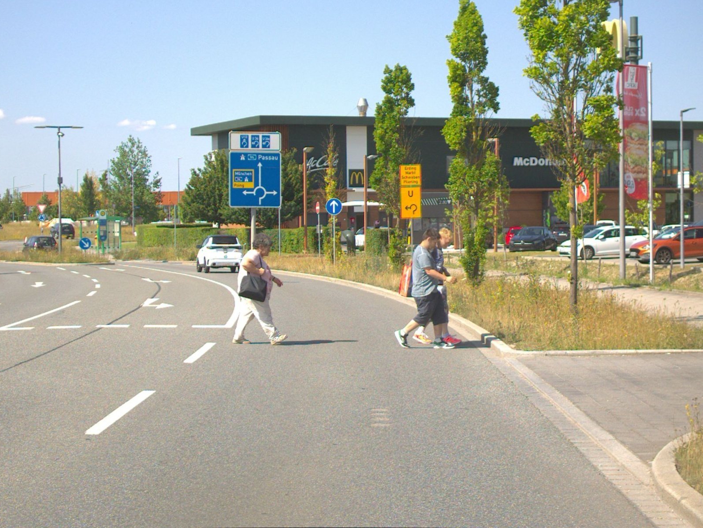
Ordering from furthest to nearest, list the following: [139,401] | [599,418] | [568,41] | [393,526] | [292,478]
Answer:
[568,41] → [139,401] → [599,418] → [292,478] → [393,526]

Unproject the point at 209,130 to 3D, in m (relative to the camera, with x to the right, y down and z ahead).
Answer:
(-6.60, -6.16, 70.06)

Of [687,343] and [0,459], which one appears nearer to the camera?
[0,459]

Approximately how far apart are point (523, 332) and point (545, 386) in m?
5.80

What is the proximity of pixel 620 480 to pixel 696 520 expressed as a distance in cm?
140

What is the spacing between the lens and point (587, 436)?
37.1 feet

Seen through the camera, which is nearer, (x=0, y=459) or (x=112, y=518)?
(x=112, y=518)

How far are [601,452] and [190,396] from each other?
4496 mm

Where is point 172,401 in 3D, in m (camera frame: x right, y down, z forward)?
(-1.60, 1.23, 13.45)

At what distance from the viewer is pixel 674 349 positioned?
1816 cm

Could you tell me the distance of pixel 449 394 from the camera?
14.6 meters

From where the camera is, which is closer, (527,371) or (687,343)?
(527,371)

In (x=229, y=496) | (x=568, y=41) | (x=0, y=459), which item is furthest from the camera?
(x=568, y=41)

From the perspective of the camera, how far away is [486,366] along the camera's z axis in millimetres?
17345

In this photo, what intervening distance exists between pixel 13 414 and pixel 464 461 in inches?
167

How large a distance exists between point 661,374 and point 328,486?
791cm

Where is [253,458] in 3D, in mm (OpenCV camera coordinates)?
(-657, 1297, 10106)

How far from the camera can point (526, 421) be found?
12.3 metres

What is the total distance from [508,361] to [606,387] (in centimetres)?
323

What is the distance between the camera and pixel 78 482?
908 centimetres

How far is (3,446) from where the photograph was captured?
34.5 ft

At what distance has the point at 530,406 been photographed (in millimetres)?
13467

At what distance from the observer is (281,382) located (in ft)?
50.0
